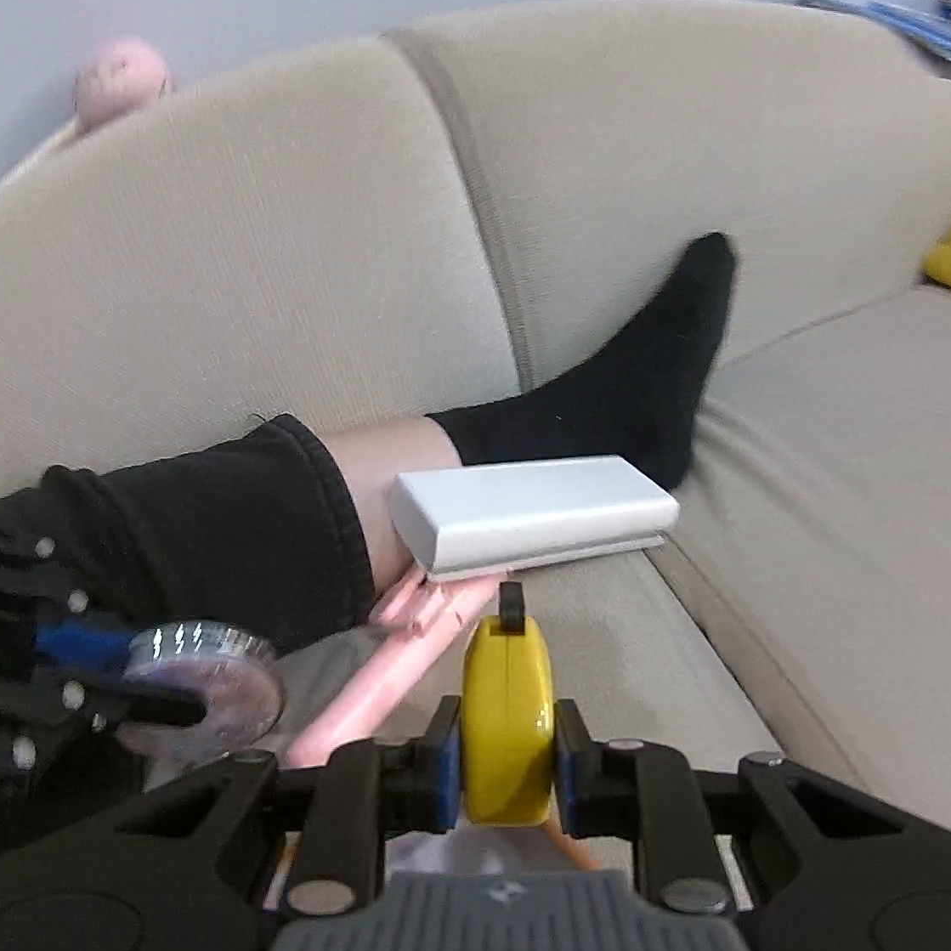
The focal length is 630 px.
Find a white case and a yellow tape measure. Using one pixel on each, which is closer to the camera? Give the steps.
White case: pixel (534, 513), depth ≈ 30.1 cm
Yellow tape measure: pixel (506, 721), depth ≈ 11.4 cm
Comparison: 11.4 < 30.1
Closer to the camera: yellow tape measure
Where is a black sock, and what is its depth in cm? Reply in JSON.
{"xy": [632, 390], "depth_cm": 37.9}
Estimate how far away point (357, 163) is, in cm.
28.1
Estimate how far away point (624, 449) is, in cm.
37.3
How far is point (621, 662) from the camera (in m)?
0.314
